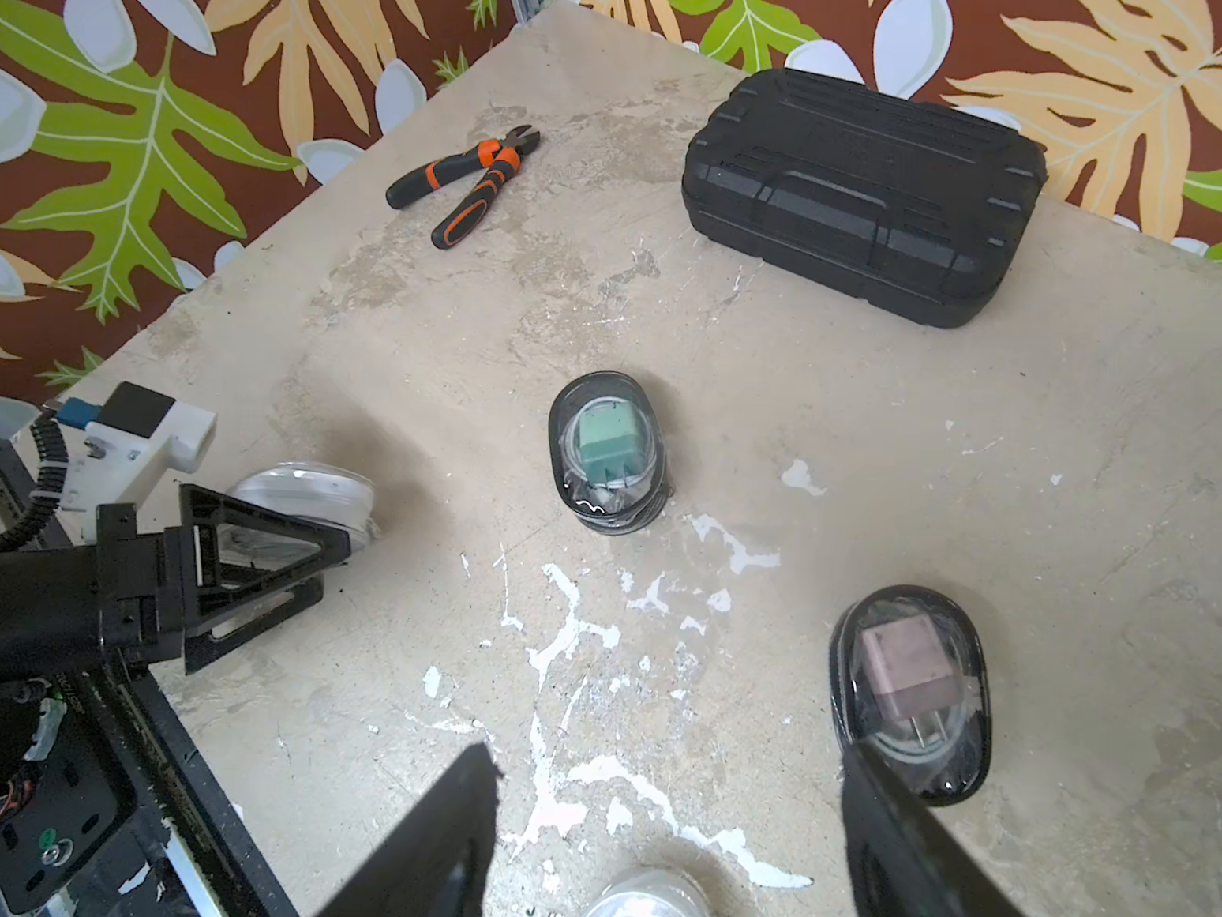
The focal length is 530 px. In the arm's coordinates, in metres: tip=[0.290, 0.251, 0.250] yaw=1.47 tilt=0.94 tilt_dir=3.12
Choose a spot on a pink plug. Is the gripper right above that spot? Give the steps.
Pink plug: pixel (906, 696)
Spot straight below the gripper: (709, 770)
Offset right in the image ≈ 0.106 m
Offset up in the image ≈ 0.034 m
Image right, in the arm's axes = (cos(yaw), sin(yaw)) = (cos(1.47), sin(1.47)) = (0.101, 0.995)
Image up, in the arm's axes = (-sin(yaw), cos(yaw)) = (-0.995, 0.101)
Move = offset right * image right + offset up * image up = 0.106 * (0.101, 0.995) + 0.034 * (-0.995, 0.101) = (-0.023, 0.109) m
Goal = tip + move = (0.290, 0.251) + (-0.023, 0.109) = (0.267, 0.360) m
Length of the move = sqrt((-0.023)^2 + 0.109^2) = 0.111 m
Lined up (within 0.02 m)? 0.111 >= 0.02, so no
